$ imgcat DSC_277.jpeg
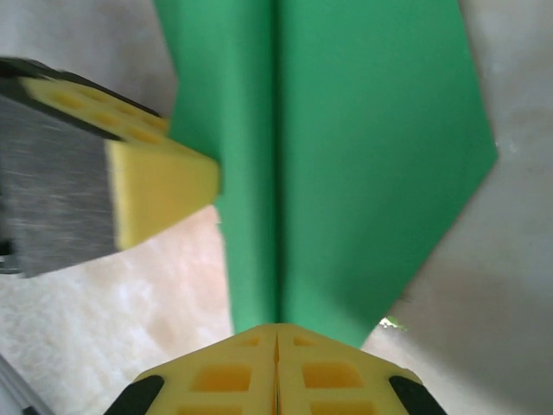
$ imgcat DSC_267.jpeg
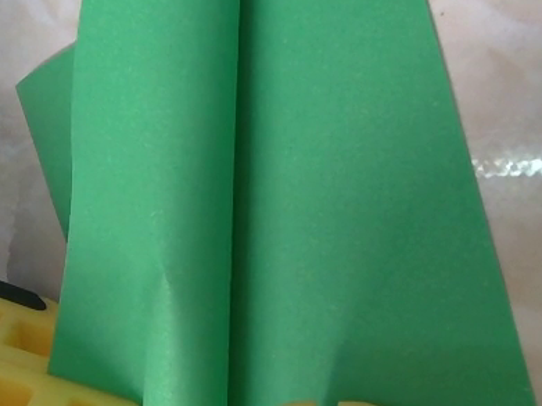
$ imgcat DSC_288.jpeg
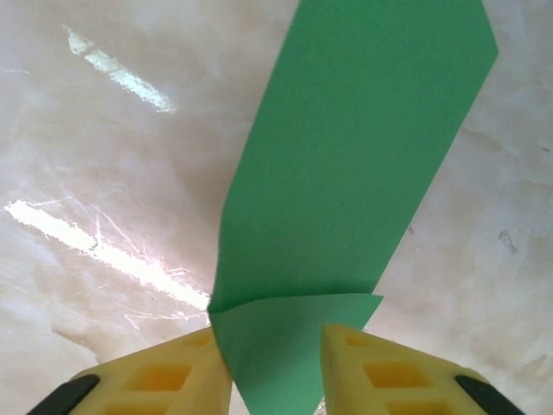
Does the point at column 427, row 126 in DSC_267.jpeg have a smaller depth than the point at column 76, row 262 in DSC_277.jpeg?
Yes.
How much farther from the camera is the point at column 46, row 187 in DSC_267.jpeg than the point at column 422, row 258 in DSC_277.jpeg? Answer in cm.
4.3 centimeters.
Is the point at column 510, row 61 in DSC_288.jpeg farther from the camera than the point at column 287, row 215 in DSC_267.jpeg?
Yes.
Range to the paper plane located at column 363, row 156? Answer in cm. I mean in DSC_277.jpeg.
9.3 centimeters.
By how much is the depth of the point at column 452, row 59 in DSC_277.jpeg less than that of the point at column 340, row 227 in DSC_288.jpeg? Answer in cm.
5.7 centimeters.
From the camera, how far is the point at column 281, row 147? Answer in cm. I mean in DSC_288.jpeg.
12.1 centimeters.
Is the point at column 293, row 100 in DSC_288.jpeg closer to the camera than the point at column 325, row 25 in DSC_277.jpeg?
No.
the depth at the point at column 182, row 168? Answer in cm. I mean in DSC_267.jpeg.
9.4 centimeters.
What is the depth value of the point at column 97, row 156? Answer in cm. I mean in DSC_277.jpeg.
8.4 centimeters.
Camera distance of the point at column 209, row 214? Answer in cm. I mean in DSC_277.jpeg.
13.8 centimeters.
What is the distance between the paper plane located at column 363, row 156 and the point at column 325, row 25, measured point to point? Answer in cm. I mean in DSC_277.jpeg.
3.7 centimeters.
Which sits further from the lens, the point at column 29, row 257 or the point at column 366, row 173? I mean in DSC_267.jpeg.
The point at column 29, row 257.
